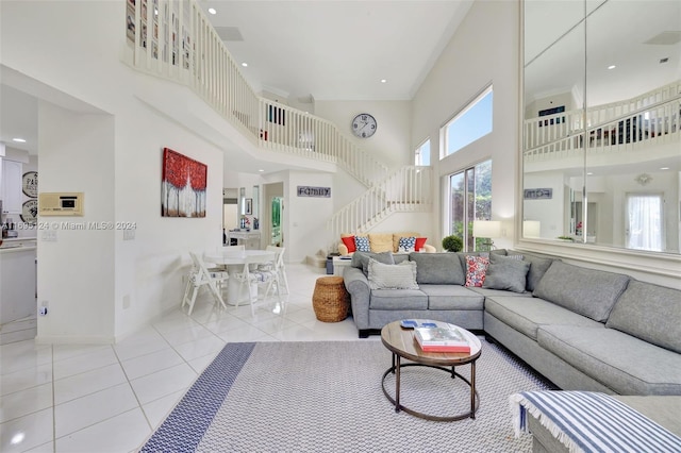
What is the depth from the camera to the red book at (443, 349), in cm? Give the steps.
Edges: (421, 349), (470, 349)
Real size across the view ≈ 31.4 cm
Apparent size = 470 - 421 = 49 px
Focal length ≈ 270 px
Depth = focal length * real size / apparent size = 270 * 31.4 / 49 = 173.0 cm
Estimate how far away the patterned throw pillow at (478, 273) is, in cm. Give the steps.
Edges: (477, 255), (477, 287)
Real size across the view ≈ 38.6 cm
Apparent size = 287 - 255 = 32 px
Depth = focal length * real size / apparent size = 270 * 38.6 / 32 = 325.7 cm
